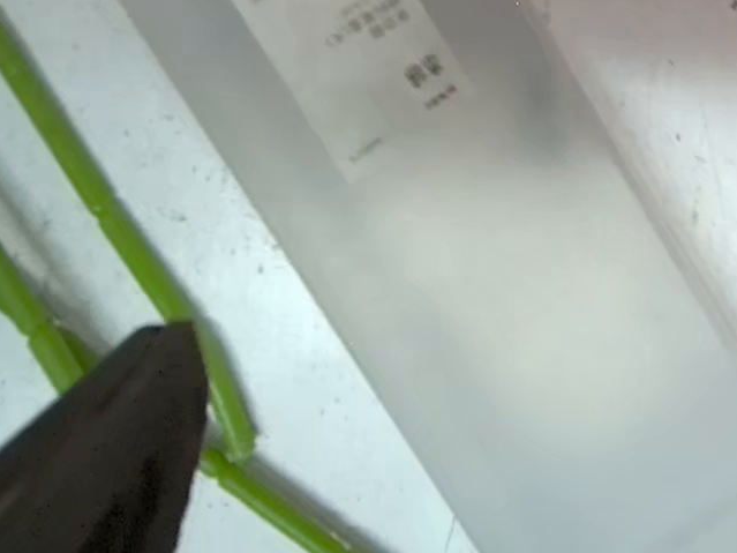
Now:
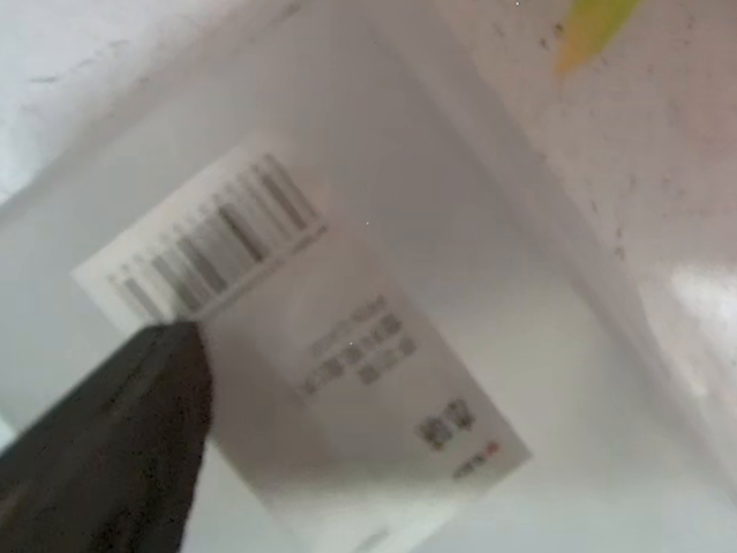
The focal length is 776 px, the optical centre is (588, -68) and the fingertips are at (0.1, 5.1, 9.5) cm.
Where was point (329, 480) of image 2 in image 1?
[346, 100]
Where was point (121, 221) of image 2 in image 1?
out of view
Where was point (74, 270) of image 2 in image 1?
out of view
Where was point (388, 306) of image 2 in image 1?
out of view
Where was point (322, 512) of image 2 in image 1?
[340, 122]
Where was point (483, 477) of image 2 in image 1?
[445, 108]
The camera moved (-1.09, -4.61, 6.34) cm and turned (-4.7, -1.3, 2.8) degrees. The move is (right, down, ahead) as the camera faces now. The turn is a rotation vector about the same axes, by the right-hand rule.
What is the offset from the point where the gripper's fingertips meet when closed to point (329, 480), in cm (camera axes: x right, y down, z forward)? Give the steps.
Same point in image 1: (346, 100)
Lens distortion: small
Without the rotation = (346, 100) rotated by (4.7, 1.3, -2.8) degrees = (375, 44)
Parallax in y = 44 − 480 = -436 px
Pixels from centre = 44 − (-68) = 112 px
Depth = (focal length × move down − pixels from centre × move ahead) / parallax = (776 × (-4.61) − 112 × 6.34) / (-436) = (-3577.36 − 710.08) / (-436) = -4287.44 / (-436) = 9.8 cm
Right of the camera ≈ -3.3 cm
Down from the camera ≈ 6.5 cm
From the fingertips = (right, down, depth) − fingertips = (-3.3, 6.5, 9.8) − (0.1, 5.1, 9.5) = (-3.4, 1.4, 0.3) cm
Between the fingers? maybe
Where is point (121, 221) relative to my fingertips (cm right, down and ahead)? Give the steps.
Same point in image 1: out of view, so can't triangulate
Estimated depth ≈ 9.9 cm
Right of the camera ≈ -5.9 cm
Down from the camera ≈ 3.4 cm
From the fingertips = (right, down, depth) − fingertips = (-5.9, 3.4, 9.9) − (0.1, 5.1, 9.5) = (-6.0, -1.7, 0.4) cm
Between the fingers? no
